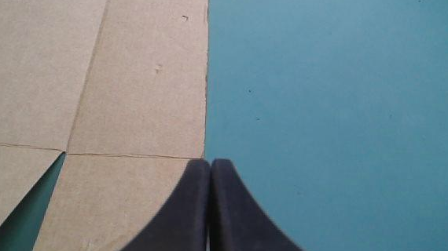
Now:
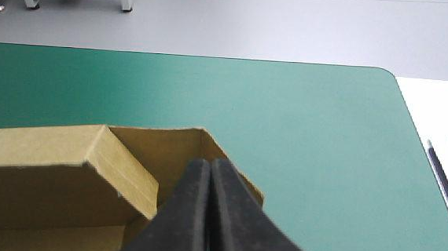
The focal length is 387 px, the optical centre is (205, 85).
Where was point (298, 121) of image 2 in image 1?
out of view
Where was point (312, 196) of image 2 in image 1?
out of view
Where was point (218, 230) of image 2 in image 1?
on the gripper
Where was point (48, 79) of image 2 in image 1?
out of view
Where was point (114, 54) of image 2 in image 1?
out of view
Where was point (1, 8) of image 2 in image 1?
out of view
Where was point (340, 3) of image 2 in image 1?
out of view
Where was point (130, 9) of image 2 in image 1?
out of view
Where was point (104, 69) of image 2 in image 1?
out of view
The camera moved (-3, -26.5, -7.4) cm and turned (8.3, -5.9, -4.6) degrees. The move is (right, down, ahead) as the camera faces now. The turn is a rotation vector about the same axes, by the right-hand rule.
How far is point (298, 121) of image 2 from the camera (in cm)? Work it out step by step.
In image 1: out of view, so can't triangulate
Depth by eye ≈ 66.4 cm
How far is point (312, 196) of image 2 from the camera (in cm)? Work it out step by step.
In image 1: out of view, so can't triangulate
Depth by eye ≈ 55.7 cm
